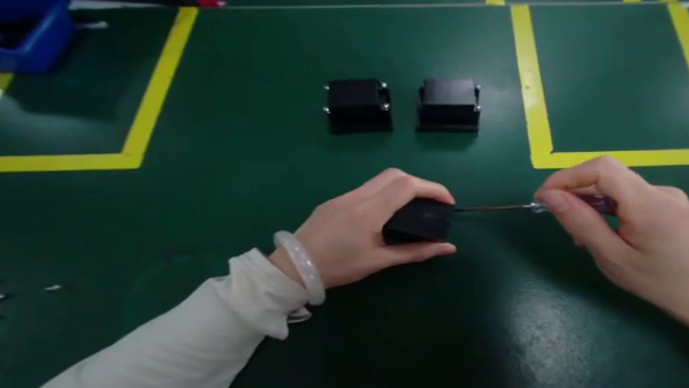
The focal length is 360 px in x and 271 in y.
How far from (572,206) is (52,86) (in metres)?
0.546

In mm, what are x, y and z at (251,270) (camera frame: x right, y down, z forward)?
(-54, 64, 248)

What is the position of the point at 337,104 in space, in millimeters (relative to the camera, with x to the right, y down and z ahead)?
(-2, -101, 335)

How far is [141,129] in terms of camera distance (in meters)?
0.422

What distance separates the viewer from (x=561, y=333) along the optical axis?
0.238 meters

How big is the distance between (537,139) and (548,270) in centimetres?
15.9

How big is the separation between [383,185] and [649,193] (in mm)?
159

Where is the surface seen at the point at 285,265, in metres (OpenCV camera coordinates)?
(-0.034, 0.061, 0.245)

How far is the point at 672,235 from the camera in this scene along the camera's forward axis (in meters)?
0.136

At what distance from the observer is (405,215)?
0.248m

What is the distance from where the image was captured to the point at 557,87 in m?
0.955

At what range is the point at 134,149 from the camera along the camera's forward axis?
0.410m

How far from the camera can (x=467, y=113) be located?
32.4cm

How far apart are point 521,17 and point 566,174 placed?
340 mm

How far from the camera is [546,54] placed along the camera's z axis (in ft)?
3.108

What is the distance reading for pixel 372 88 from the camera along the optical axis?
1.094ft

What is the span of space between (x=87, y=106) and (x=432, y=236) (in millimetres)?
403
